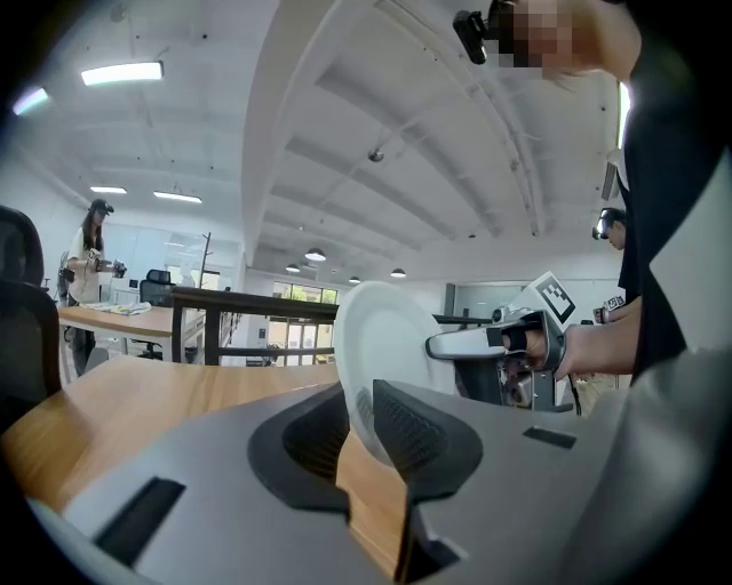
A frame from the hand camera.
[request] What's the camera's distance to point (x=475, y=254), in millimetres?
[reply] Somewhere near 5164 millimetres.
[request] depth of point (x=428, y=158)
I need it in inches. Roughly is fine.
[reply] It's about 95 inches away.
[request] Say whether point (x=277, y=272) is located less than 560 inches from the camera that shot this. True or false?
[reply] True
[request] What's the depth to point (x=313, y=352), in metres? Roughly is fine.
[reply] About 0.80 metres from the camera.
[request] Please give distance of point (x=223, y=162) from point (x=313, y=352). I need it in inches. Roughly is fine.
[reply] Just about 181 inches.
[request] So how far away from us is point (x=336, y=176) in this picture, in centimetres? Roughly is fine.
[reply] About 334 centimetres.
